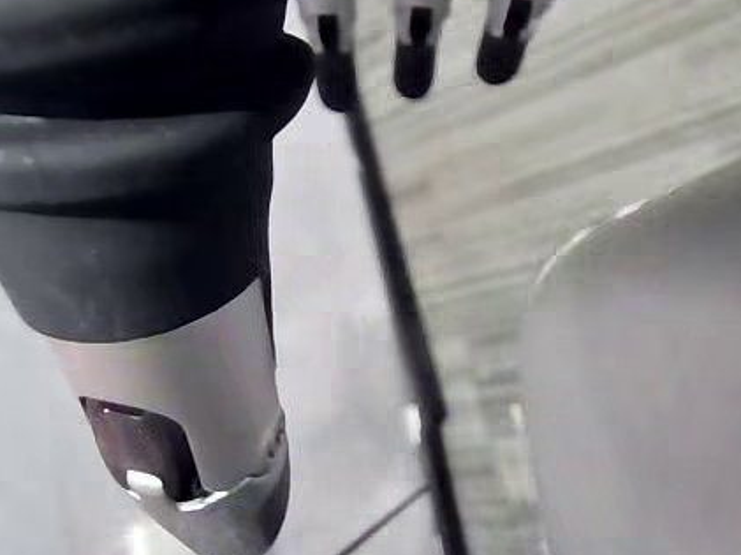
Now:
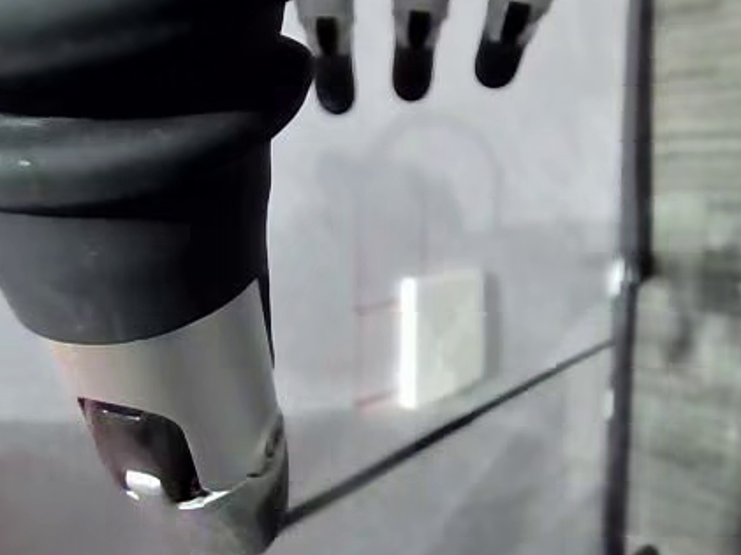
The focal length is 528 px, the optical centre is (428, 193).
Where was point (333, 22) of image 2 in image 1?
on the gripper
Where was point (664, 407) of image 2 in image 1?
[491, 536]
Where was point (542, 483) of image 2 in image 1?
out of view
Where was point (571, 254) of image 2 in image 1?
[350, 431]
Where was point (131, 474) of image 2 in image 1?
on the gripper
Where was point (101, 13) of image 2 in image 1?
on the gripper
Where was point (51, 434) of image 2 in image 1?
out of view
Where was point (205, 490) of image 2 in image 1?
on the gripper
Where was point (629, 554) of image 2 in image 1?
out of view
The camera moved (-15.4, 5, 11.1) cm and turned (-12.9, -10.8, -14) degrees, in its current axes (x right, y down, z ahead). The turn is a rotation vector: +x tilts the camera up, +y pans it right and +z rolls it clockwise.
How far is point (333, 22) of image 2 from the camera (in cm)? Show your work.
In image 1: it moves with the camera, so can't triangulate
Estimated depth: about 12.3 cm
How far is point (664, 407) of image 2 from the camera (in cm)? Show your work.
In image 1: (491, 536)
Lens distortion: small
Without the rotation = (491, 536) rotated by (12.9, 10.8, 14) degrees = (516, 409)
Parallax in x = 516 - 664 = -148 px
Pixels from centre = 516 - 428 = 88 px
Depth = (focal length * move right - pixels from centre * move ahead) / parallax = (528 * (-15.4) - 88 * 11.1) / (-148) = (-8131.2 - 976.8) / (-148) = -9108 / (-148) = 61.5 cm
